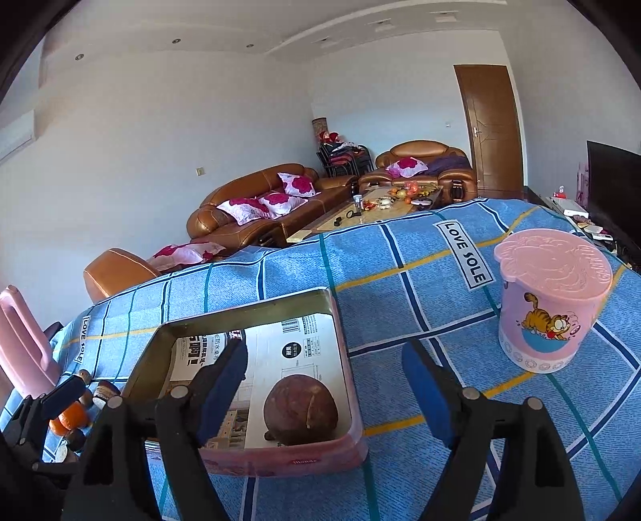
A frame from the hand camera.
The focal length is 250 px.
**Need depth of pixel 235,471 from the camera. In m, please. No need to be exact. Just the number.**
0.1

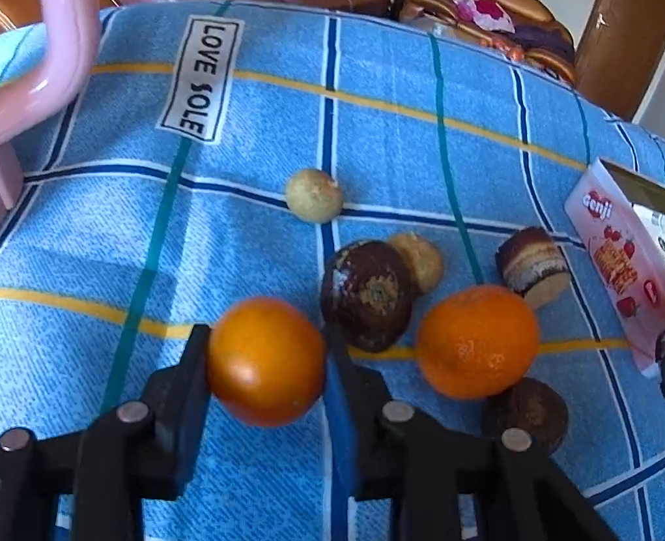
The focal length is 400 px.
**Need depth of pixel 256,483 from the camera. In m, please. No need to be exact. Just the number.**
0.1

